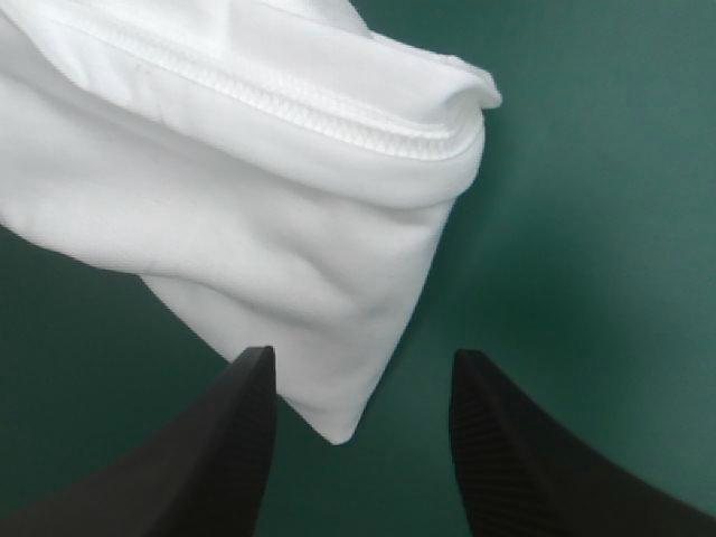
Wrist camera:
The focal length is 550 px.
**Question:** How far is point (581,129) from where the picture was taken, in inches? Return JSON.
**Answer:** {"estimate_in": 7.2}

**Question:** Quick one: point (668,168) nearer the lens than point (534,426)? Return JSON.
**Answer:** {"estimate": false}

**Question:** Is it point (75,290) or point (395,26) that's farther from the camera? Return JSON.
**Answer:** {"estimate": "point (75,290)"}

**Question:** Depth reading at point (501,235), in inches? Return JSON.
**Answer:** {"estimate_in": 7.6}

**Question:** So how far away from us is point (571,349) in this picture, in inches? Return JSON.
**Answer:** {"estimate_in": 7.3}

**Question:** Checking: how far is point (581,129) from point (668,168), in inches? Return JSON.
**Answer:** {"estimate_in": 1.1}

